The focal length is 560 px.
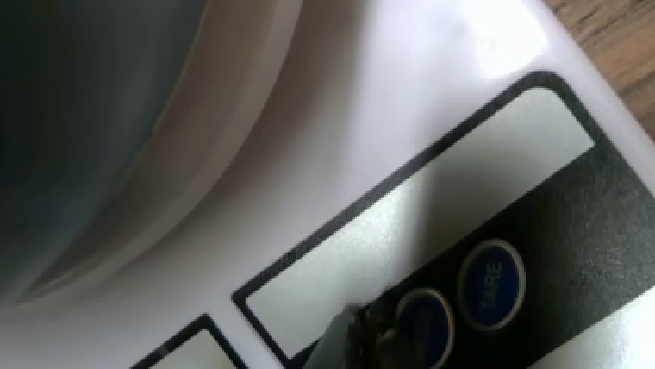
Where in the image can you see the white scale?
[459, 40]

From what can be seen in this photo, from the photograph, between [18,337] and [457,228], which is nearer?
[457,228]

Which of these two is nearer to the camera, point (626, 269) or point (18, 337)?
point (626, 269)

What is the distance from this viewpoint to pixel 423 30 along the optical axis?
3.57 inches

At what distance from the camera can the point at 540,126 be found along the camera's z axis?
87 millimetres

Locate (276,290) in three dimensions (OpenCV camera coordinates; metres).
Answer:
(-0.009, 0.018, 0.102)

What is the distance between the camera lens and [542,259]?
90 mm

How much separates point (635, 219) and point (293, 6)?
0.066m

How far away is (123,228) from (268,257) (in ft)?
0.085

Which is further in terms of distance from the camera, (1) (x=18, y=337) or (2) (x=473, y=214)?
(1) (x=18, y=337)

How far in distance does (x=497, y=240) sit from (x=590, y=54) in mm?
43

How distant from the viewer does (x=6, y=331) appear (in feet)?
0.387

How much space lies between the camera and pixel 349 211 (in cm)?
9.6

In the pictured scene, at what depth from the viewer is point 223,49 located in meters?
0.093

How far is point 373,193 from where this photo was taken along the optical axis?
0.095 meters

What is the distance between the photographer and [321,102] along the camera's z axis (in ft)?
0.314

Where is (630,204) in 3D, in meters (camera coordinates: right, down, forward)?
(0.048, 0.003, 0.085)

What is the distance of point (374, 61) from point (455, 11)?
0.052ft

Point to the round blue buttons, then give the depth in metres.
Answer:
[490,283], 0.092 metres
